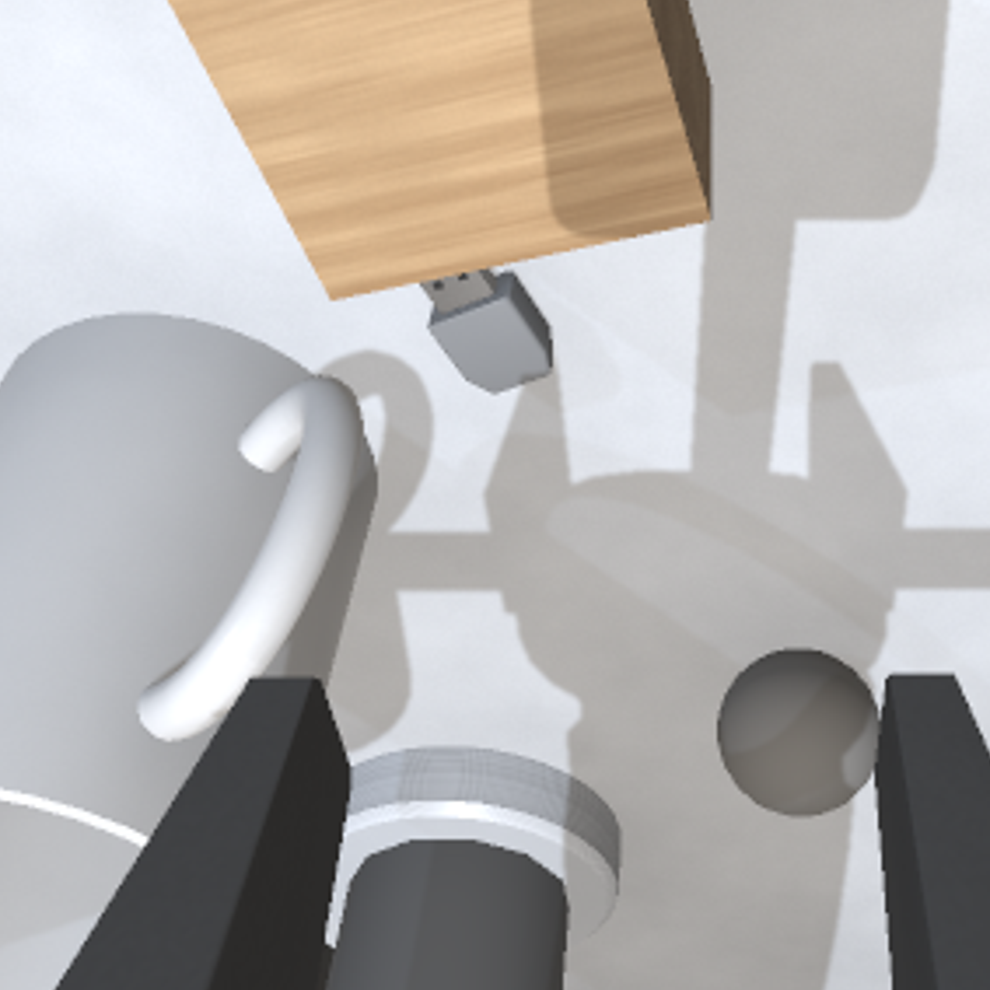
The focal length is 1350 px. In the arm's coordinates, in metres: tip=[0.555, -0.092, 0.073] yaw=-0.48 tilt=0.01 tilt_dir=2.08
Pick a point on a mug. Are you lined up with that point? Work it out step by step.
Mug: at (64, 652)
Spot straight below the gripper: (651, 109)
Gap right in the image ≈ -0.094 m
Gap up in the image ≈ -0.069 m
Image right, in the arm's axes = (cos(yaw), sin(yaw)) = (cos(-0.48), sin(-0.48)) = (0.887, -0.462)
Image up, in the arm's axes = (-sin(yaw), cos(yaw)) = (0.462, 0.887)
Move = gap right × image right + gap up × image up = -0.094 × (0.887, -0.462) + (-0.069) × (0.462, 0.887) = (-0.115, -0.018) m
New position = tip + move = (0.555, -0.092) + (-0.115, -0.018) = (0.440, -0.110) m
Length of the move = √((-0.115)² + (-0.018)²) = 0.116 m
Lined up (within 0.02 m)? 0.116 ≥ 0.02, so no
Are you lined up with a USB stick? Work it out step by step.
USB stick: at (491, 330)
Spot straight below the gripper: (651, 109)
Gap right in the image ≈ -0.035 m
Gap up in the image ≈ -0.065 m
Image right, in the arm's axes = (cos(yaw), sin(yaw)) = (cos(-0.48), sin(-0.48)) = (0.887, -0.462)
Image up, in the arm's axes = (-sin(yaw), cos(yaw)) = (0.462, 0.887)
Move = gap right × image right + gap up × image up = -0.035 × (0.887, -0.462) + (-0.065) × (0.462, 0.887) = (-0.061, -0.041) m
New position = tip + move = (0.555, -0.092) + (-0.061, -0.041) = (0.494, -0.133) m
Length of the move = √((-0.061)² + (-0.041)²) = 0.073 m
Lined up (within 0.02 m)? 0.073 ≥ 0.02, so no
